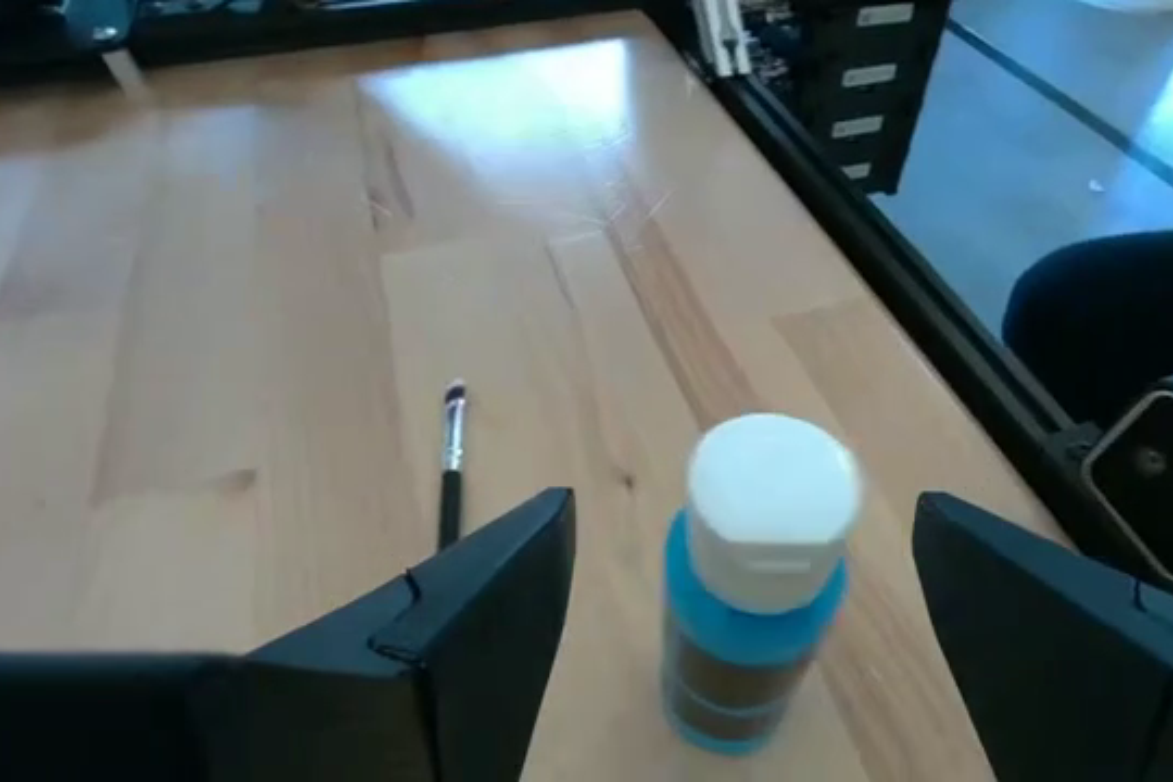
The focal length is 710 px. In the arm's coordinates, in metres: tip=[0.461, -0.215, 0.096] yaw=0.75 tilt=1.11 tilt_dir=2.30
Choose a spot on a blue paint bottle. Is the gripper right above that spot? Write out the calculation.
Blue paint bottle: pixel (759, 578)
Spot straight below the gripper: (742, 520)
Error right in the image: about 0.002 m
Error up in the image: about -0.008 m
Image right, in the arm's axes = (cos(yaw), sin(yaw)) = (cos(0.75), sin(0.75)) = (0.732, 0.682)
Image up, in the arm's axes = (-sin(yaw), cos(yaw)) = (-0.682, 0.732)
Move = error right * image right + error up * image up = 0.002 * (0.732, 0.682) + (-0.008) * (-0.682, 0.732) = (0.007, -0.004) m
Target = tip + move = (0.461, -0.215) + (0.007, -0.004) = (0.468, -0.219) m
Length of the move = sqrt(0.007^2 + (-0.004)^2) = 0.008 m
Lined up (within 0.02 m)? 0.008 < 0.02, so yes
